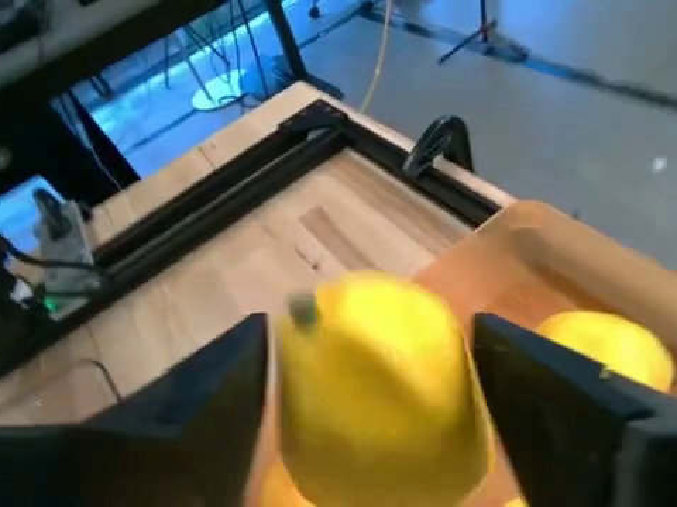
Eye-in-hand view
The spot at column 103, row 48 and the yellow lemon near column 371, row 369 are 691 millimetres apart.
As the crow flies, the spot at column 402, row 409 to the spot at column 508, row 155 is 1725 millimetres.
For the spot at column 402, row 409 versus the spot at column 508, row 155, closer to the camera is the spot at column 402, row 409.
Along the camera's viewing axis, the spot at column 540, row 154 is 1614 millimetres out.
In this image, the depth of the yellow lemon near column 371, row 369 is roughly 89 millimetres.
